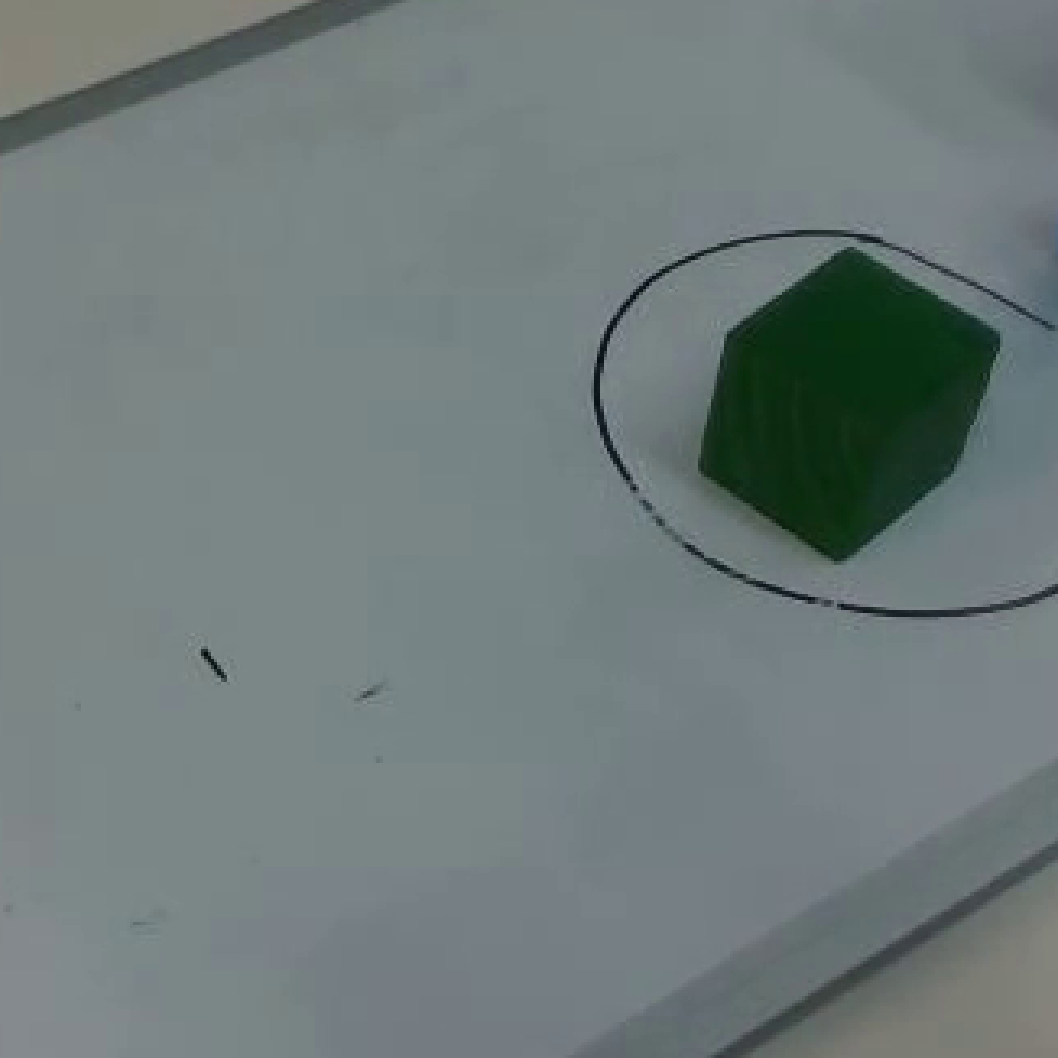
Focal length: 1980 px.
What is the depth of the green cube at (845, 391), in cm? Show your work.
True span ≈ 6.8 cm
Opposite edges: (771, 520), (910, 282)
Apparent span = √((910 - 771)² + (520 - 282)²) = 276 px
Distance = focal length · true span / apparent span = 1980 · 6.8 / 276 = 48.8 cm
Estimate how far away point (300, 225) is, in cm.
61.1
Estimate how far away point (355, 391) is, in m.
0.562
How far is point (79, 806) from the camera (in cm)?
47.0
